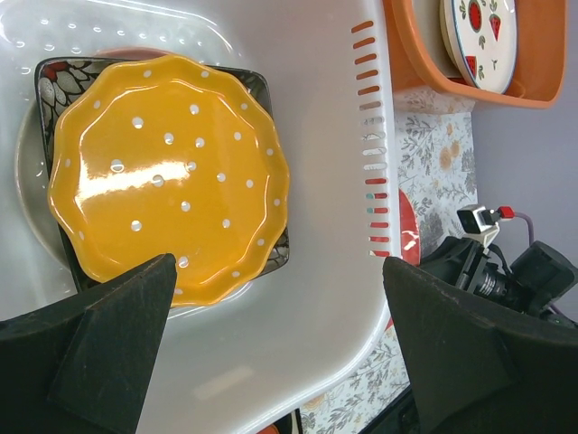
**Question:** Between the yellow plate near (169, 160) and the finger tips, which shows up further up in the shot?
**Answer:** In the shot, the yellow plate near (169, 160) appears further up.

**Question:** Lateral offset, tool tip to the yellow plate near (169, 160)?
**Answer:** It's 8.8 centimeters to the left.

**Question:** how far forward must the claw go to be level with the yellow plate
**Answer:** 13.2 centimeters.

